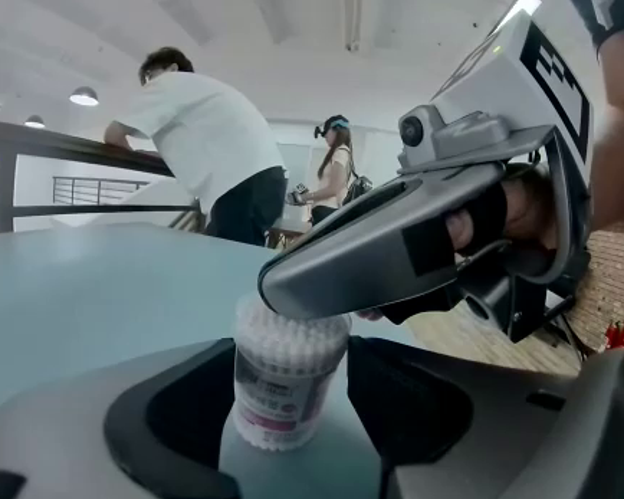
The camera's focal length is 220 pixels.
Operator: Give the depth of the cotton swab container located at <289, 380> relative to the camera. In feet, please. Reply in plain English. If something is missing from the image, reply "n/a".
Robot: The distance between the lens and the cotton swab container located at <289, 380> is 0.3 feet.
